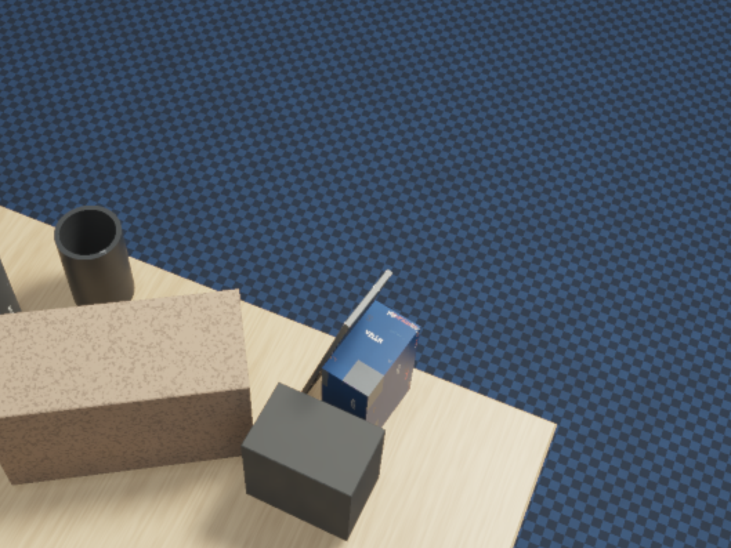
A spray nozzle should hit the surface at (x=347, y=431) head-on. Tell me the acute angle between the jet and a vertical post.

approx. 0 degrees

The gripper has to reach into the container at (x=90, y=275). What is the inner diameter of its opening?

approx. 0.04m

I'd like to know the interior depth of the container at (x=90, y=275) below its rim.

approx. 0.08m

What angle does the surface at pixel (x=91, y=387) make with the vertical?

approx. 90 degrees

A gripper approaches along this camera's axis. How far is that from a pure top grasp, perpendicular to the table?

approx. 33 degrees

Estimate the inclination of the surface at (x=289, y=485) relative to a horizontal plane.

approx. 90 degrees

